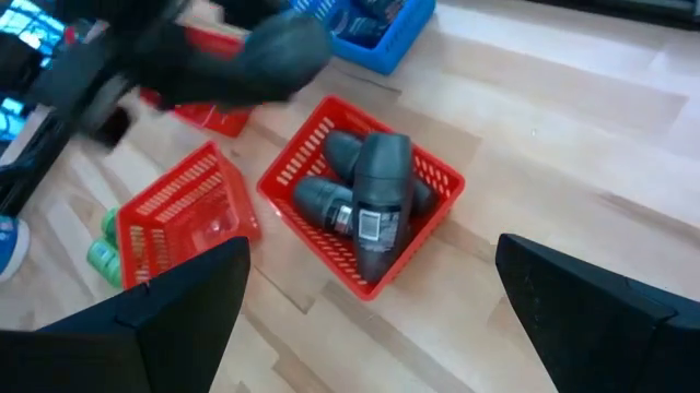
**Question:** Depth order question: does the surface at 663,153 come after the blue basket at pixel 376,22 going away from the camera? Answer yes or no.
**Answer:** no

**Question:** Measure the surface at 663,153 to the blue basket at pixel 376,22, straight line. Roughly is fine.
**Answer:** about 27 centimeters

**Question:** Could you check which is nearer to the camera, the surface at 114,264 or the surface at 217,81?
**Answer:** the surface at 217,81

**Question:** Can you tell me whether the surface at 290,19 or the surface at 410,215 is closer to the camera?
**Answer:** the surface at 290,19

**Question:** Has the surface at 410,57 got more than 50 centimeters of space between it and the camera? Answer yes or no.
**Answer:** no

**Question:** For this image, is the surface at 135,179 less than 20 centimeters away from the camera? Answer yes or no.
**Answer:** no

